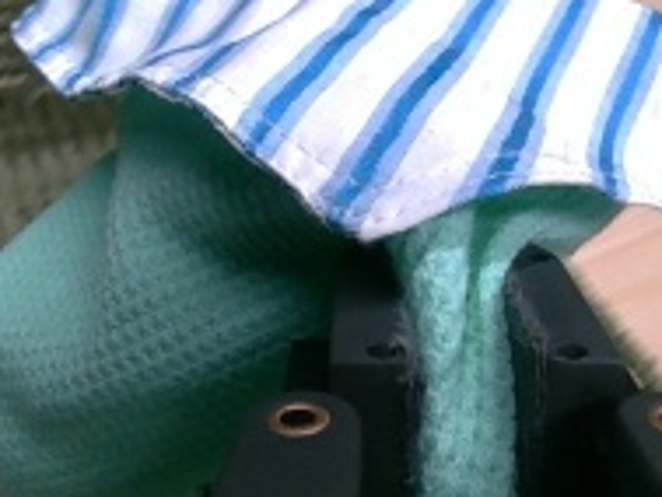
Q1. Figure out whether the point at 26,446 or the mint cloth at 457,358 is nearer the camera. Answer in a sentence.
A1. The mint cloth at 457,358 is closer to the camera.

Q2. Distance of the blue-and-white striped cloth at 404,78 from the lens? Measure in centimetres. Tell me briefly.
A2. Roughly 9.5 centimeters.

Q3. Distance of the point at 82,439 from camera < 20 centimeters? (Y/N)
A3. Y.

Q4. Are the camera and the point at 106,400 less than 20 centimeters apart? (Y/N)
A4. Y.

